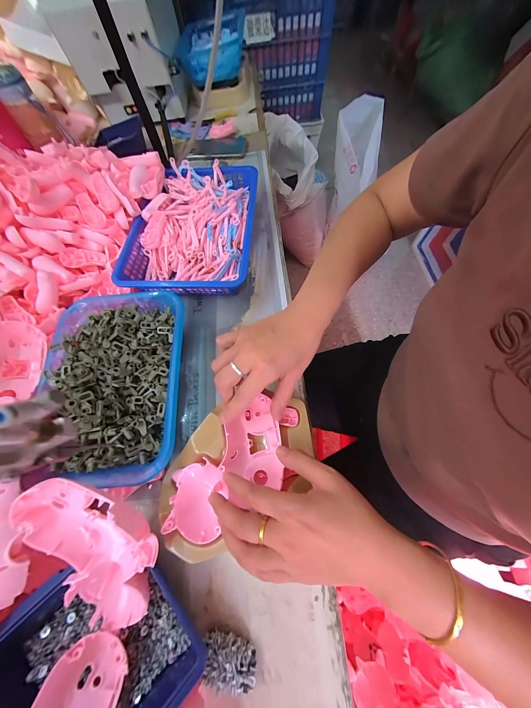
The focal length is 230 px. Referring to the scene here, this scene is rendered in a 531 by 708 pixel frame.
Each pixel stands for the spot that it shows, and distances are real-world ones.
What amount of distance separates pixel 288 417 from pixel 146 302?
0.273 m

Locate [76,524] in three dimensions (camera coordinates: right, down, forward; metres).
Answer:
(-0.180, 0.162, 0.216)

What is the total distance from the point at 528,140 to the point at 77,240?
1.771 ft

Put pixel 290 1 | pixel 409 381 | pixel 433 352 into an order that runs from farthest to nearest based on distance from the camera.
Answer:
1. pixel 290 1
2. pixel 409 381
3. pixel 433 352

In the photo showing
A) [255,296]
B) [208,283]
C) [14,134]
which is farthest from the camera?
[14,134]

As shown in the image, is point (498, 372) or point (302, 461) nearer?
point (498, 372)

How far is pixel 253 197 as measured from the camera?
1.381 feet

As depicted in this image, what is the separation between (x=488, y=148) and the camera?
0.177m

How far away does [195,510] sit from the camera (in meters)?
0.244

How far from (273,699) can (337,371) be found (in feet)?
1.420

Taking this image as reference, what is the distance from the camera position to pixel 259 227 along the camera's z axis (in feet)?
1.519

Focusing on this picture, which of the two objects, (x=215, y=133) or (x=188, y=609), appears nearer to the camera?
(x=188, y=609)

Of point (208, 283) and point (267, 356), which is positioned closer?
point (267, 356)

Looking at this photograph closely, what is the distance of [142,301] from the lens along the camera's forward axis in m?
0.348

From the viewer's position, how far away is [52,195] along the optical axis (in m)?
0.355

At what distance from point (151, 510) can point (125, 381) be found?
0.549ft

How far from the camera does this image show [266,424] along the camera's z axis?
27.5 centimetres

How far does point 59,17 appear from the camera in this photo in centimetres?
43.7

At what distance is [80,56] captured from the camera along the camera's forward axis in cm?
51.3

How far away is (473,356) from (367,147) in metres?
0.920

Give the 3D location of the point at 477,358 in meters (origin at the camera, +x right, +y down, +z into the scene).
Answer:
(0.170, 0.003, 0.182)

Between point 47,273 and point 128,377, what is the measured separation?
8.31 inches

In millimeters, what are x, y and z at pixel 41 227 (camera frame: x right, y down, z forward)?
(-346, -196, 351)
